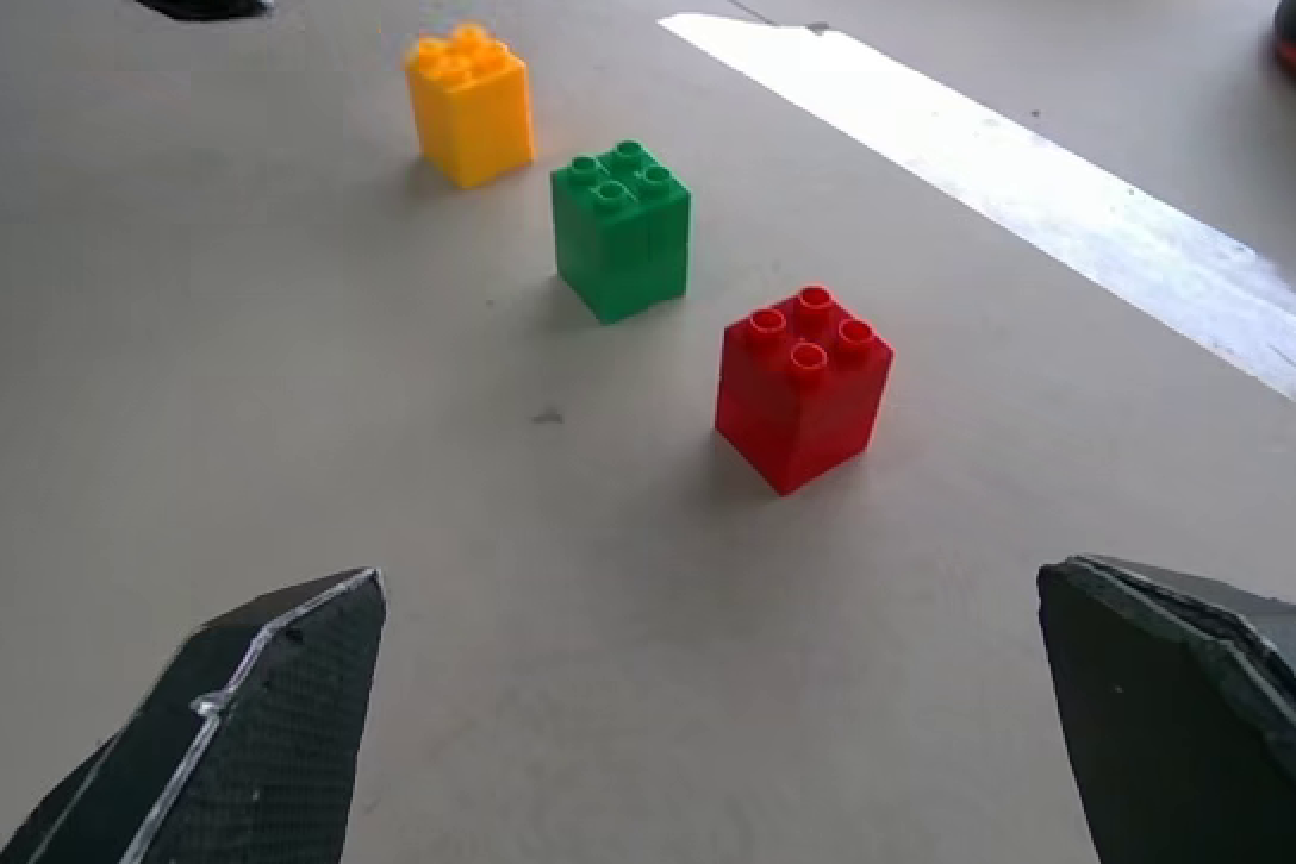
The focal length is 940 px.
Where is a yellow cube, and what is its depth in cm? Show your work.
Location: (470, 98)
Opposite edges: (457, 29), (487, 180)
Size in the image = √((487 − 457)² + (180 − 29)²) = 154 px
Real size ≈ 4.9 cm
Distance = focal length × real size ÷ size in the image = 940 × 4.9 ÷ 154 = 29.9 cm
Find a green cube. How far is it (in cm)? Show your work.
Location: (618, 205)
Opposite edges: (617, 146), (630, 315)
Size in the image = √((630 − 617)² + (315 − 146)²) = 169 px
Real size ≈ 4.8 cm
Distance = focal length × real size ÷ size in the image = 940 × 4.8 ÷ 169 = 26.7 cm
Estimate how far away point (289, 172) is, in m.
0.34
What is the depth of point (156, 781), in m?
0.06
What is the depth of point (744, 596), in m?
0.22
